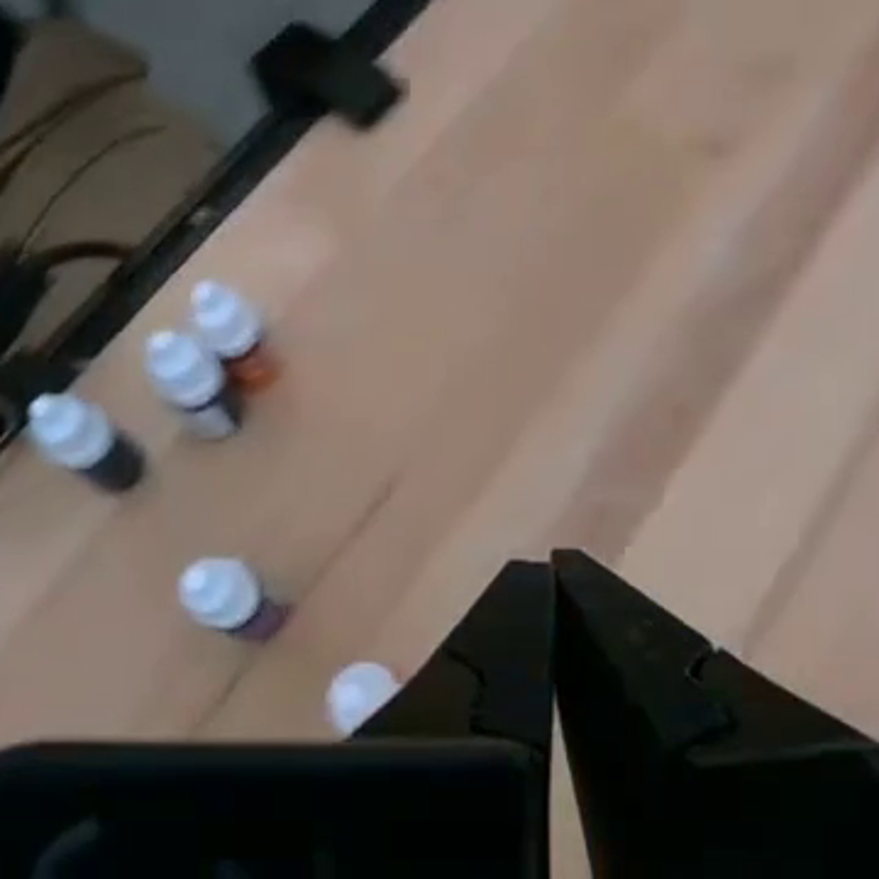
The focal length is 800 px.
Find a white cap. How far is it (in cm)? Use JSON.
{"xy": [362, 687], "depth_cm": 18.8}
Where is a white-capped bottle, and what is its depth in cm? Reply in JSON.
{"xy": [189, 379], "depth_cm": 22.5}
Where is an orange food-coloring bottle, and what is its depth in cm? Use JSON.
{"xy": [228, 321], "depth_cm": 22.8}
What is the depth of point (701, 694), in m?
0.07
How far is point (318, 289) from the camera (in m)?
0.28
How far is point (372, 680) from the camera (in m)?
0.19
